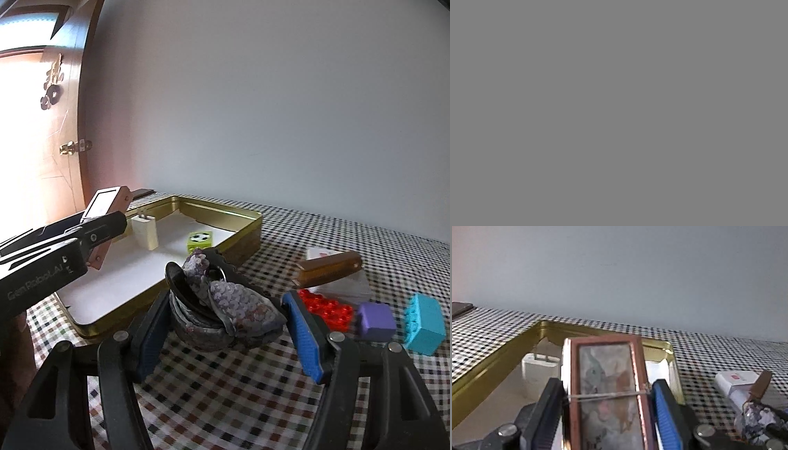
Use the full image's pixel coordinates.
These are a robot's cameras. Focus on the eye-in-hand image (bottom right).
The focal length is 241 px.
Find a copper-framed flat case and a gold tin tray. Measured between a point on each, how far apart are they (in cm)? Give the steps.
Copper-framed flat case: at (608, 405), depth ≈ 10.4 cm
Gold tin tray: at (465, 386), depth ≈ 18.6 cm
Gap in the image plane ≈ 13.1 cm
Depth gap = 18.6 - 10.4 = 8.2 cm
Total distance = sqrt(gap in the image plane^2 + depth gap^2) = sqrt(13.1^2 + 8.2^2) = 15.5 cm
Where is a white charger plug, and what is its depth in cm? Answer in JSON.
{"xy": [537, 372], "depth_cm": 22.8}
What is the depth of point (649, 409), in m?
0.105
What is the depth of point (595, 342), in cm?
12.4
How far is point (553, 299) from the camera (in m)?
0.565
